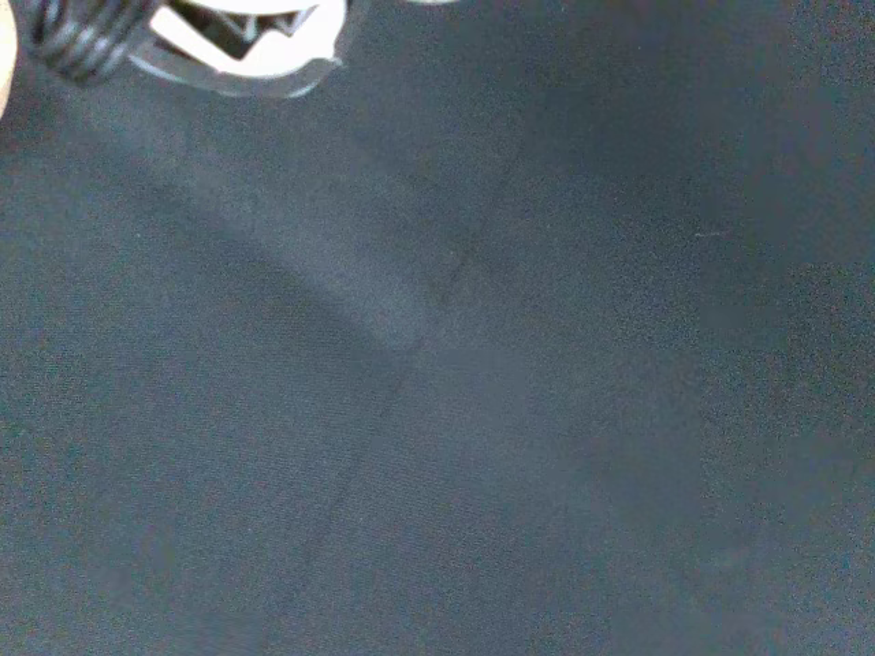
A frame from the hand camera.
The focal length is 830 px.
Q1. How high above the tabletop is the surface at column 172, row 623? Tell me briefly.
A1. The surface at column 172, row 623 is 0.000 metres above the tabletop.

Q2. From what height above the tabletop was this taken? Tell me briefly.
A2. The camera is 0.304 metres above the tabletop.

